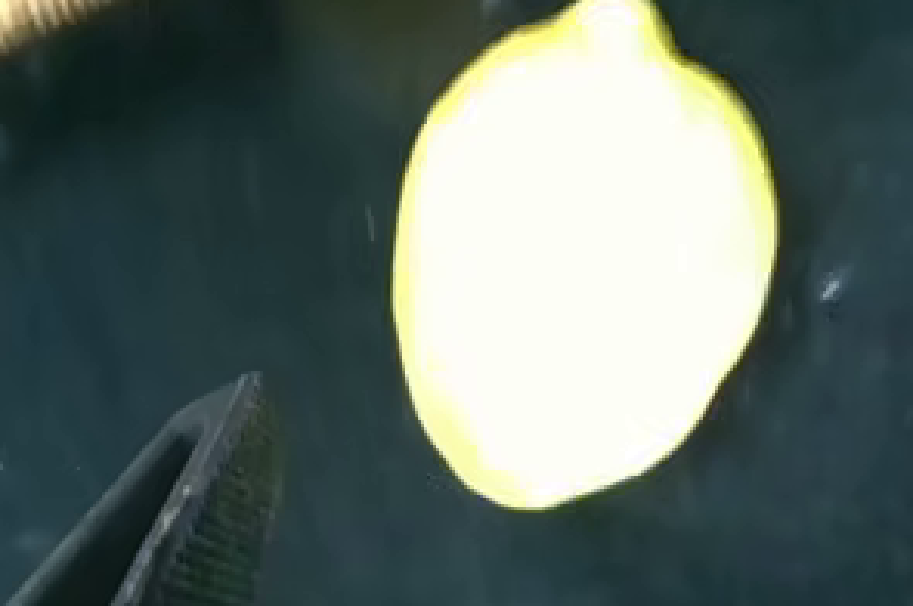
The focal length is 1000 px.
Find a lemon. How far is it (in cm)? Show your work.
Position in the image: (583, 242)
Edges: (413, 402), (742, 103)
Span in the image = √((742 − 413)² + (402 − 103)²) = 445 px
Real span ≈ 7.3 cm
Depth = focal length × real span ÷ span in the image = 1000 × 7.3 ÷ 445 = 16.4 cm
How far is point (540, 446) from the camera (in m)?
0.167
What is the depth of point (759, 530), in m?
0.221
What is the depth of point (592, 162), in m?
0.149
